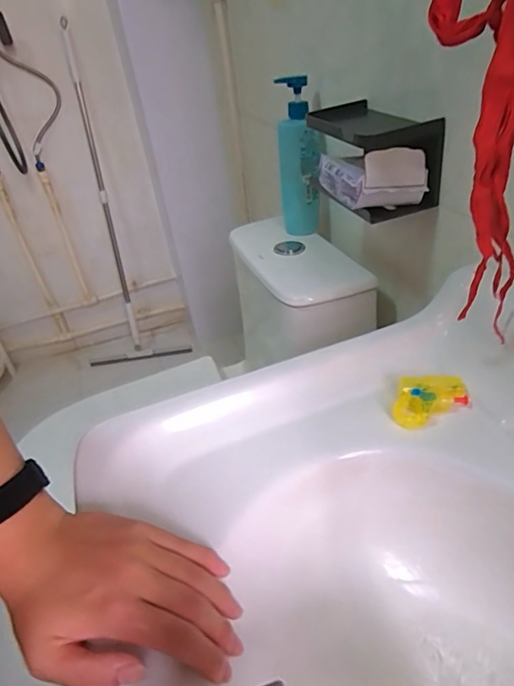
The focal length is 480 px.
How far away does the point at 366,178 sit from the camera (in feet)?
1.85

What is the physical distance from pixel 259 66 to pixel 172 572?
1.07 metres

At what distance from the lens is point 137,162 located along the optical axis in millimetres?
1768

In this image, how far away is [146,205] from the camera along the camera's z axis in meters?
1.85

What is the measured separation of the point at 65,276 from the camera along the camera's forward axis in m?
1.90

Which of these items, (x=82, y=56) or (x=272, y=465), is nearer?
(x=272, y=465)

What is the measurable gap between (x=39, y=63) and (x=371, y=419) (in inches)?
65.52

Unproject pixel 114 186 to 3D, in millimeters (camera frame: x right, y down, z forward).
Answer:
(-541, -604, 1814)

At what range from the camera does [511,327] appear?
0.47 meters

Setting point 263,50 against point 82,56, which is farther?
point 82,56

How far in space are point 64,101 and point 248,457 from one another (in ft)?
5.26

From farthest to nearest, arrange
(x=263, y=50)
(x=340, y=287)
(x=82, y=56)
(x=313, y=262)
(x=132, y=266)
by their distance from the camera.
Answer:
(x=132, y=266), (x=82, y=56), (x=263, y=50), (x=313, y=262), (x=340, y=287)

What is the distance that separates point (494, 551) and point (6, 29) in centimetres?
178.7

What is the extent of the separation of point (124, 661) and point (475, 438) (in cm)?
33.8

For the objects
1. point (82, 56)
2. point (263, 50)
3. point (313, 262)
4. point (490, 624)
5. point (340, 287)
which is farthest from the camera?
point (82, 56)

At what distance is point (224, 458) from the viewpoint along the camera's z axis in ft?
1.54

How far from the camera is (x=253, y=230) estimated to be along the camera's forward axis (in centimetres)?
96.3

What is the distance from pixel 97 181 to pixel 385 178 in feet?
4.84

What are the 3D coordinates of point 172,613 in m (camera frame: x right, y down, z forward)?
(-0.054, 0.173, 0.320)

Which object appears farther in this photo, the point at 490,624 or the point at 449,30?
the point at 490,624

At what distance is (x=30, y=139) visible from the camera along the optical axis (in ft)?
5.42

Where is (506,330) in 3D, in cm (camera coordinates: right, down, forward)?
(25.6, -1.4, 47.5)

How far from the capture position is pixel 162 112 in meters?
1.62
